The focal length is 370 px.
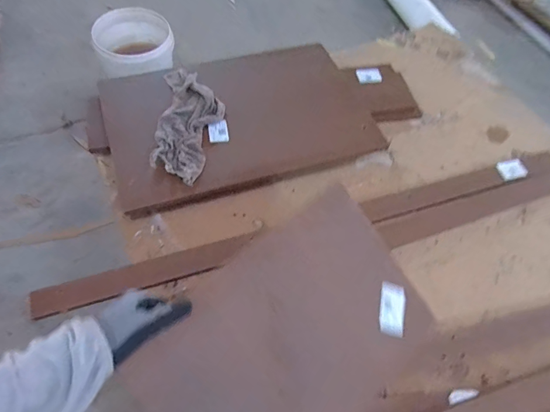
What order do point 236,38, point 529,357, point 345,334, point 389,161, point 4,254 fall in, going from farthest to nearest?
1. point 236,38
2. point 4,254
3. point 389,161
4. point 529,357
5. point 345,334

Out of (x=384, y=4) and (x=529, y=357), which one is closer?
(x=529, y=357)

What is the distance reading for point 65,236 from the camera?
1214mm

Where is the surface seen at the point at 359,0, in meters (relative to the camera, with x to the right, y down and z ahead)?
(0.490, -1.205, 2.221)

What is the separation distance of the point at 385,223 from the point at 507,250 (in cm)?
25.4

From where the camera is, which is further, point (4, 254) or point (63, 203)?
point (63, 203)

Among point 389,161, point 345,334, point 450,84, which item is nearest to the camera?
point 345,334

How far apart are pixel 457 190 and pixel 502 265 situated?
175 millimetres

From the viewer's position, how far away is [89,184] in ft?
4.475

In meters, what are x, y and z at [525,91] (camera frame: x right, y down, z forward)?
(1.258, -0.579, 1.983)

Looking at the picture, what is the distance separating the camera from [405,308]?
1.904 ft

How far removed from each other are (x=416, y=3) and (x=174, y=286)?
219.5 centimetres

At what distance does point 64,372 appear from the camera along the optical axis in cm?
34.7

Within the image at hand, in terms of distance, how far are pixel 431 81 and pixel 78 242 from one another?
1.175 m

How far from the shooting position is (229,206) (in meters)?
0.756

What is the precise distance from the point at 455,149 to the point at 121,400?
1.097 meters

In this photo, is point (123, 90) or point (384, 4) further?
point (384, 4)

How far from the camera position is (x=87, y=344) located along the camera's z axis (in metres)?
0.361

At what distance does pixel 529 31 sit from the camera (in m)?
2.035

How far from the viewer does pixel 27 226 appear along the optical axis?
1257 millimetres

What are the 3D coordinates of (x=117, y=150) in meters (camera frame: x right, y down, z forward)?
(-0.324, -0.115, 0.746)

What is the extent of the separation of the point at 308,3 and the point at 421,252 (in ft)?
6.358

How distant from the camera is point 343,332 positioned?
1.788 feet
